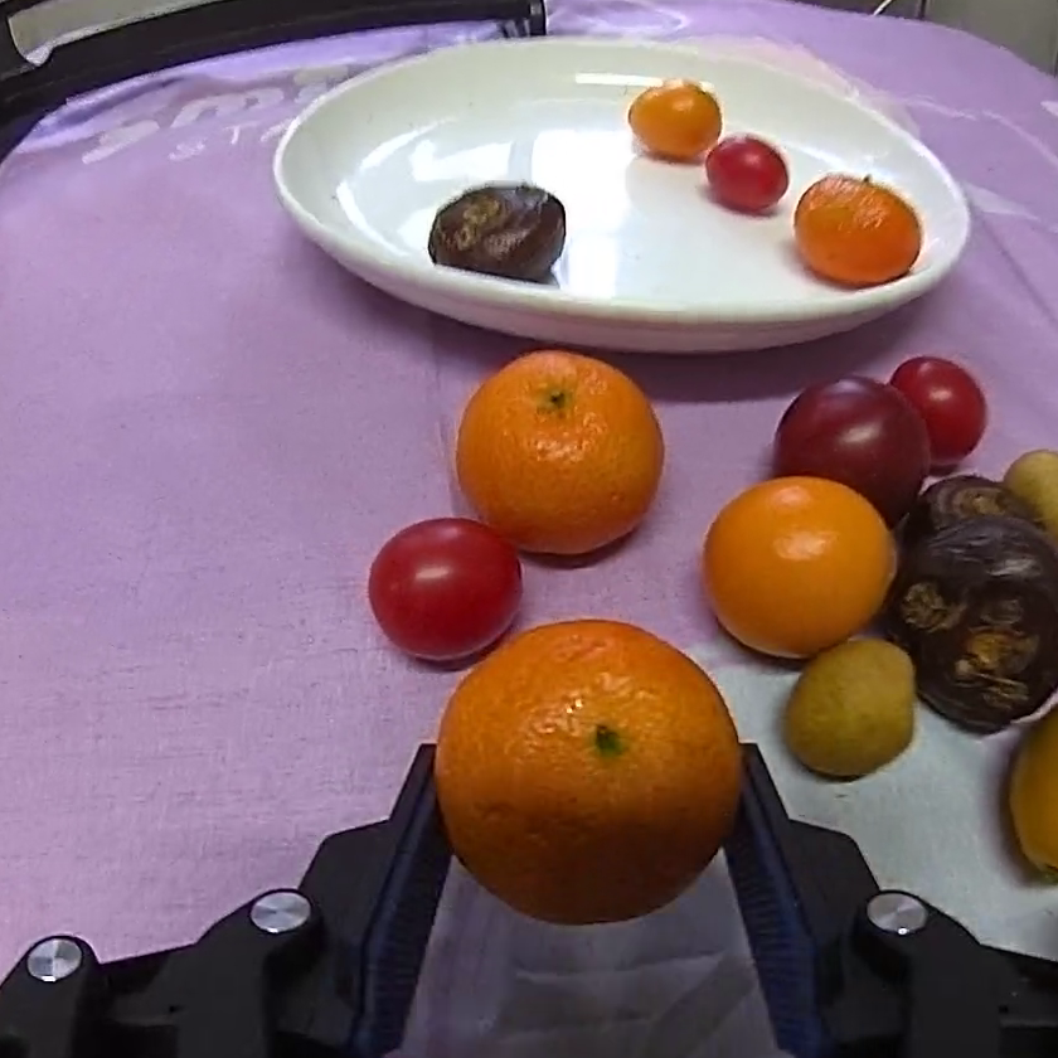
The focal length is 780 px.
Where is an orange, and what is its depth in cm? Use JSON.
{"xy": [586, 750], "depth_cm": 9.6}
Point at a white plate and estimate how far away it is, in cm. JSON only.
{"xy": [656, 267], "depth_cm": 24.0}
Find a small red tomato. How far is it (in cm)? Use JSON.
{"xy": [747, 175], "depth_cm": 25.2}
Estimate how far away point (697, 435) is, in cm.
20.2
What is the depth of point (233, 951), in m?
0.070
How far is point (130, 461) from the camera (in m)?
0.188
